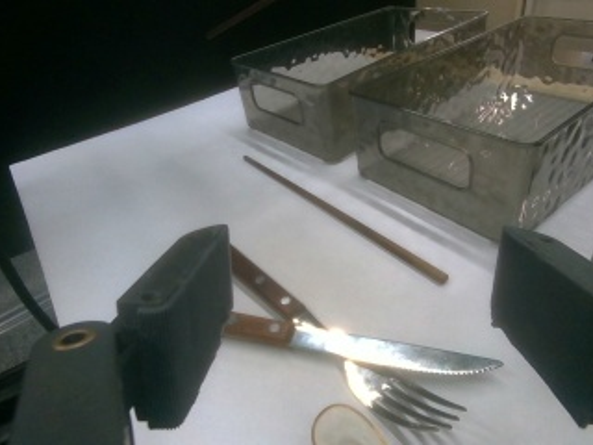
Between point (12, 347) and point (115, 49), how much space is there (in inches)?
34.53

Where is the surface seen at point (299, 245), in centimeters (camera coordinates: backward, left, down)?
(-29.6, -0.3, 1.7)

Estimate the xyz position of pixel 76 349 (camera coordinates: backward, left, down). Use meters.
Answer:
(-0.063, 0.033, 0.019)

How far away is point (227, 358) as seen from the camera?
230 mm

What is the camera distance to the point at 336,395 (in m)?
0.201

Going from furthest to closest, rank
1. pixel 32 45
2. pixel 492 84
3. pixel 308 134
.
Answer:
1. pixel 32 45
2. pixel 492 84
3. pixel 308 134

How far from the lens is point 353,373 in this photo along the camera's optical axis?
0.679 ft

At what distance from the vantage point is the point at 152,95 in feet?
3.829

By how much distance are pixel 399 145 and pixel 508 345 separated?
0.164m

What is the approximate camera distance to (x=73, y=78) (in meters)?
1.085

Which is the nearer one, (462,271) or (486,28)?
(462,271)

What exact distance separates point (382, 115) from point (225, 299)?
233 mm

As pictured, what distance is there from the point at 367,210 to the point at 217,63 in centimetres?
100.9

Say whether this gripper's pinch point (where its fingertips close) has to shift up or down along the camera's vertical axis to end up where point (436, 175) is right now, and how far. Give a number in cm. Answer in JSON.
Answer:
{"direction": "up", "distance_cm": 4.2}

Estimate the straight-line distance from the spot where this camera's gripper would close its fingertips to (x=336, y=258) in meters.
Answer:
0.168

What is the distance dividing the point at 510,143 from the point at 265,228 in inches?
7.21

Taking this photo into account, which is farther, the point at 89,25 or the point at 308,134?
the point at 89,25

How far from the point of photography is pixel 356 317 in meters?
0.236

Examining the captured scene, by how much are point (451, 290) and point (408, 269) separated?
30 millimetres

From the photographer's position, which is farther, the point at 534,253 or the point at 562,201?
the point at 562,201

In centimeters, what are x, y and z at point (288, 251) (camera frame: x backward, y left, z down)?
(-29.3, 0.5, 2.1)

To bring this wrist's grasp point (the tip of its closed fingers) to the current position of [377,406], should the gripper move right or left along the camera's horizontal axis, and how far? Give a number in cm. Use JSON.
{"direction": "right", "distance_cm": 2.2}

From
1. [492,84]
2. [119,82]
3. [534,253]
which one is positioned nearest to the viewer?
[534,253]

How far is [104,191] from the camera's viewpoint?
1.352 feet

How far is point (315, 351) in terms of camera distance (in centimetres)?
22.1

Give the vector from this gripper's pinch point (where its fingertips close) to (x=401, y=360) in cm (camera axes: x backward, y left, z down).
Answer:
(-9.7, -3.8, 6.6)

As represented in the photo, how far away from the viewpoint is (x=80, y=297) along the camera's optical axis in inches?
11.58
